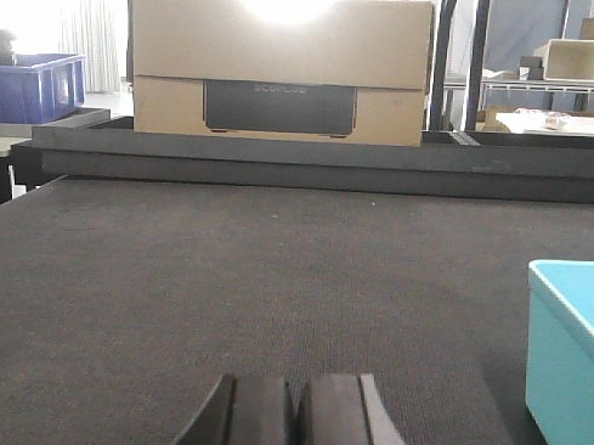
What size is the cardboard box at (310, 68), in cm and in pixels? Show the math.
True span ≈ 45.5 cm
Edges: (133, 61), (425, 73)
Span in the image = √((425 - 133)² + (73 - 61)²) = 292 px
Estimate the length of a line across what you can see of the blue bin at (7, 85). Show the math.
True span ≈ 14.1 cm
Edges: (7, 66), (7, 122)
Span in the image = 122 - 66 = 56 px
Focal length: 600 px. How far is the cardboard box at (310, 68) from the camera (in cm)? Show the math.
Distance = focal length × true span / span in the image = 600 × 45.5 / 292 = 93.5 cm
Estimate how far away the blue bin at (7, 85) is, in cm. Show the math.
Distance = focal length × true span / span in the image = 600 × 14.1 / 56 = 151.1 cm
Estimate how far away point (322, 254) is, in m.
0.675
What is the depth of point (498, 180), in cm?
93.7
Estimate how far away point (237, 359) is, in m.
0.456
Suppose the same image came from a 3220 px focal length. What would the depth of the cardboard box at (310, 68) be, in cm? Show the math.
Distance = focal length × true span / span in the image = 3220 × 45.5 / 292 = 501.7 cm
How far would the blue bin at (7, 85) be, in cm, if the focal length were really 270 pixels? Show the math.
Distance = focal length × true span / span in the image = 270 × 14.1 / 56 = 68.0 cm
